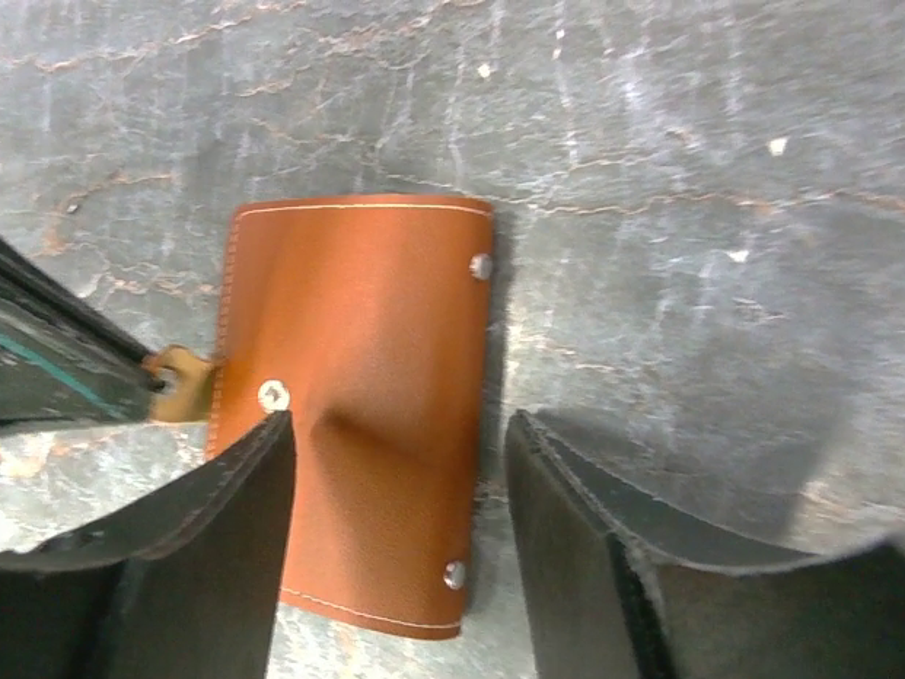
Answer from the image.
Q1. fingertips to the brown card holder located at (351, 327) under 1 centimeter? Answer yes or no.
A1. No

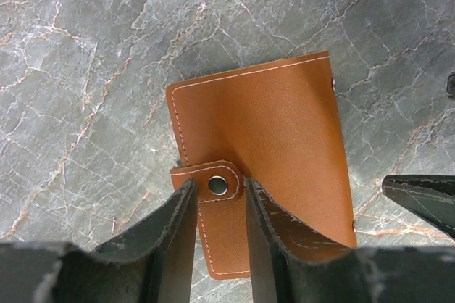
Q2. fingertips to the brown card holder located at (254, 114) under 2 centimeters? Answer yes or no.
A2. No

